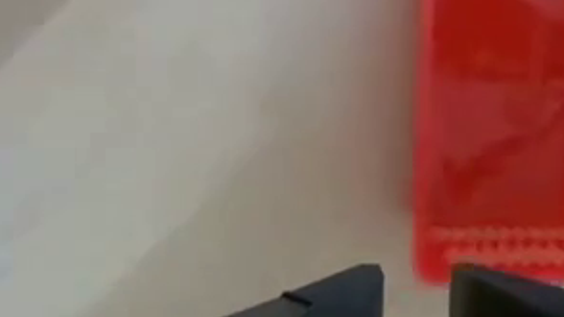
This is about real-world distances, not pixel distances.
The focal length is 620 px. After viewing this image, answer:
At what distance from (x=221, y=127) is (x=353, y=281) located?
0.20 meters

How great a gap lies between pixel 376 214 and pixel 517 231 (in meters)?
0.07

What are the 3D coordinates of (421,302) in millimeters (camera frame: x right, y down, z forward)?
(68, 70, 294)

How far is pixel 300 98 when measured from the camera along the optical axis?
282 millimetres

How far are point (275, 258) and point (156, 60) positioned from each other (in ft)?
0.33

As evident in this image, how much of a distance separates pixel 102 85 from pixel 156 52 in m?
0.03

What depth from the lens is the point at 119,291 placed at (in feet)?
0.93

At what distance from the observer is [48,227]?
278mm

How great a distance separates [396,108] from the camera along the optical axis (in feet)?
0.94

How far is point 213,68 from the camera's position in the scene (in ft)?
0.91

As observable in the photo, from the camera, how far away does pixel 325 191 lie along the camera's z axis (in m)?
0.29

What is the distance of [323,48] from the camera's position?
28.1 centimetres

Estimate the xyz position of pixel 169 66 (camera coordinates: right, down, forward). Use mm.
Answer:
(-47, -39, 276)

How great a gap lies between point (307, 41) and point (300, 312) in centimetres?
22.1

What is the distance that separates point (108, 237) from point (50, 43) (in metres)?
0.09

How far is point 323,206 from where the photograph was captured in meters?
0.29

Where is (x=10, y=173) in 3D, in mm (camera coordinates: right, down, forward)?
(-113, 7, 275)

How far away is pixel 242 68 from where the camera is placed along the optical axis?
279 millimetres
